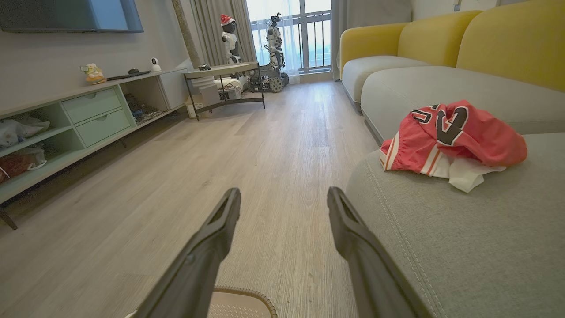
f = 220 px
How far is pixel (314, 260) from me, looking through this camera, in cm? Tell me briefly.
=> Pixel (314, 260) sits 66.5 centimetres from the camera.
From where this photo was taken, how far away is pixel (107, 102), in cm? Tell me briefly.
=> The camera is separated from pixel (107, 102) by 147.8 centimetres.
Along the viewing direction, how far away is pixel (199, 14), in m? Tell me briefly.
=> From the lens, pixel (199, 14) is about 3.264 metres away.
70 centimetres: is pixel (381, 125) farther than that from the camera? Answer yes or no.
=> yes
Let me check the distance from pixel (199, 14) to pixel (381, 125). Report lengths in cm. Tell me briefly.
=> Pixel (381, 125) lies at a distance from pixel (199, 14) of about 342.1 centimetres.
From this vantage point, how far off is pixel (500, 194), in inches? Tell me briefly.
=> Relative to the camera, pixel (500, 194) sits at a depth of 11.3 inches.
